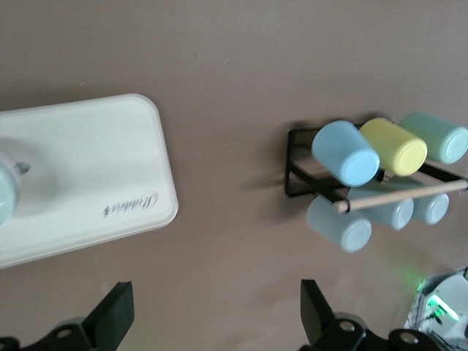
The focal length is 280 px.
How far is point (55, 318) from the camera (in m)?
0.503
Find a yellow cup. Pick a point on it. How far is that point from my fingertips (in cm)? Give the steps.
Where the fingertips would meet: at (218, 285), depth ≈ 16.4 cm
Yellow cup: at (395, 145), depth ≈ 40.0 cm
Forward = object depth - fingertip depth = 40.0 - 16.4 = 23.6 cm
Right of the fingertips ≈ 23.6 cm
Down from the fingertips ≈ -11.0 cm
Total distance = √(forward² + right² + down²) = √(23.6² + 23.6² + (-11.0)²) = 35.1 cm
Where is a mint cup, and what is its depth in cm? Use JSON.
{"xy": [437, 136], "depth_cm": 42.5}
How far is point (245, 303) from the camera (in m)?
0.640
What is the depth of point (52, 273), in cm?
46.9
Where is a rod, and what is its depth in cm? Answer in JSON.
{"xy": [398, 196], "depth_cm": 39.6}
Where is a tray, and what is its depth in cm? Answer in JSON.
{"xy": [88, 172], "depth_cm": 42.4}
